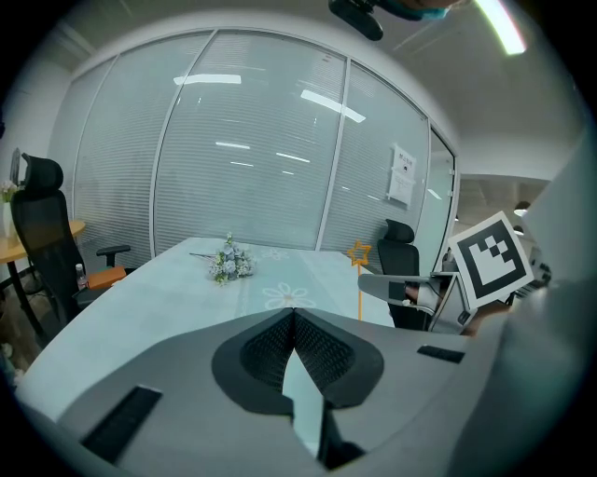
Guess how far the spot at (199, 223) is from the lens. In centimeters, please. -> roughly 73 cm
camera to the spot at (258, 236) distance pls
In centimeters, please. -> roughly 84 cm
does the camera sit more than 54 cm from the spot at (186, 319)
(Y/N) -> N
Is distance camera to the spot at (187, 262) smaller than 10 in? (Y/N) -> N
